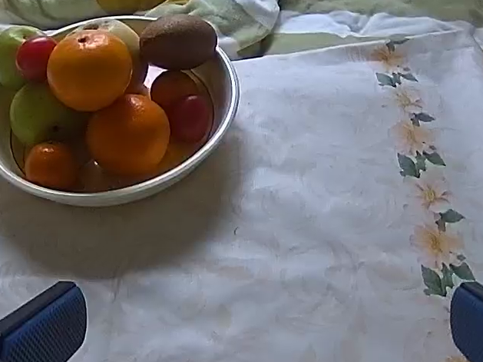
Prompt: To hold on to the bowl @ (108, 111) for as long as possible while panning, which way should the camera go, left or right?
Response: Left

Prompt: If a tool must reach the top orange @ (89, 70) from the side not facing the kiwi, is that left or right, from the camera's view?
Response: Left

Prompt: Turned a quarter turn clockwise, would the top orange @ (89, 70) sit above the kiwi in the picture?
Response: Yes

